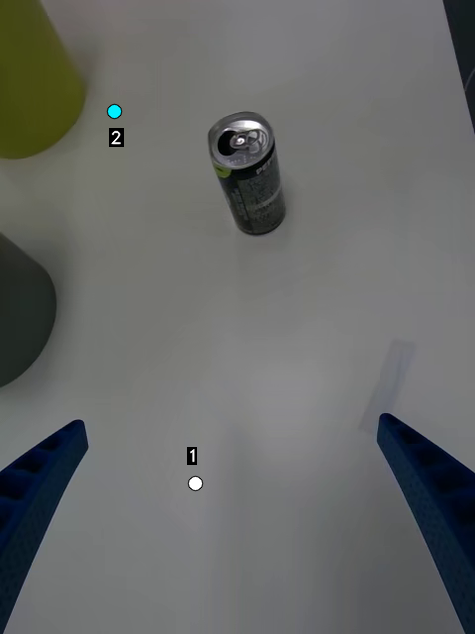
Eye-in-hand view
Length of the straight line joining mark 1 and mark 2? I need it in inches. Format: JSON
{"value_in": 17.2}
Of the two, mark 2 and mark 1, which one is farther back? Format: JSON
{"value": "mark 2"}
